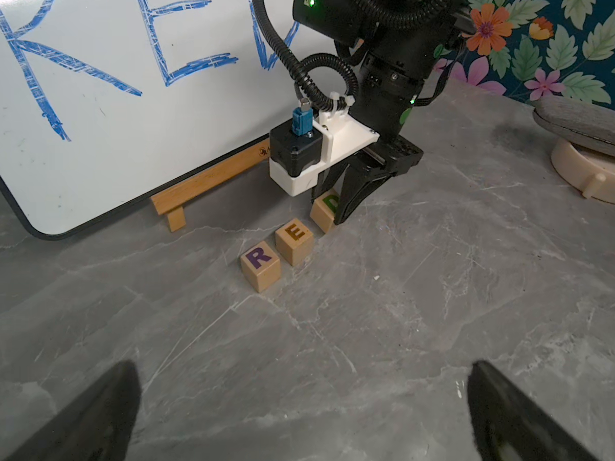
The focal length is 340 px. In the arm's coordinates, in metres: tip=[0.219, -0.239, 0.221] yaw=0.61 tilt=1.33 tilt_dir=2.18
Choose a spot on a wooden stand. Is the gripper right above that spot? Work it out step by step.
Wooden stand: at (173, 198)
Where the gripper would land: below the picture
Error right in the picture: about -0.145 m
Error up in the picture: about 0.231 m
Picture right, in the arm's axes = (cos(yaw), sin(yaw)) = (cos(0.61), sin(0.61)) = (0.820, 0.573)
Picture up, in the arm's axes = (-sin(yaw), cos(yaw)) = (-0.573, 0.820)
Move = error right * picture right + error up * picture up = -0.145 * (0.820, 0.573) + 0.231 * (-0.573, 0.820) = (-0.251, 0.106) m
Target = tip + move = (0.219, -0.239) + (-0.251, 0.106) = (-0.032, -0.133) m
Length of the move = sqrt((-0.251)^2 + 0.106^2) = 0.272 m
Lined up (within 0.02 m)? 0.272 >= 0.02, so no
